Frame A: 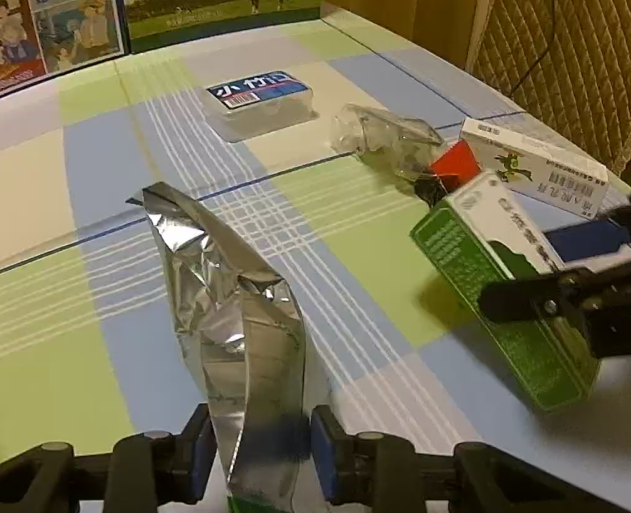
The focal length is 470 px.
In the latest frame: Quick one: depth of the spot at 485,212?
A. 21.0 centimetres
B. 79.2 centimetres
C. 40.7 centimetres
A
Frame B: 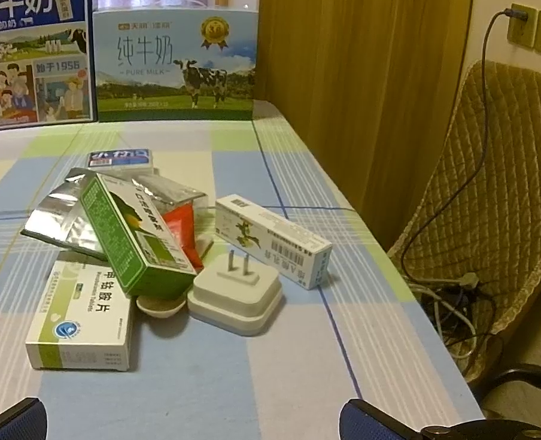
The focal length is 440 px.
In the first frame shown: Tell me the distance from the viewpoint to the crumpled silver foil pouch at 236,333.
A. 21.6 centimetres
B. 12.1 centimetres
B
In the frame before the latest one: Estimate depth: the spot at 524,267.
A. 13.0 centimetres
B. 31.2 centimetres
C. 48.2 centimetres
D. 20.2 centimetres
D
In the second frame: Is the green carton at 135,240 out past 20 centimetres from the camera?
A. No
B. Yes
B
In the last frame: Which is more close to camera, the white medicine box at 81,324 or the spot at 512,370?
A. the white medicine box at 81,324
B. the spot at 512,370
A
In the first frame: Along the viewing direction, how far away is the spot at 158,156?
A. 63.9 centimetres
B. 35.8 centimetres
B
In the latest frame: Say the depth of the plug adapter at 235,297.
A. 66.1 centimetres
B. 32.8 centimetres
B
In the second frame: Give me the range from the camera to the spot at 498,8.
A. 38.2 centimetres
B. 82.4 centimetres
B
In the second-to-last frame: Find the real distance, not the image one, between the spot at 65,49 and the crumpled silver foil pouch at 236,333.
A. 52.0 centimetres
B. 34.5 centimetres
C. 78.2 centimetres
A
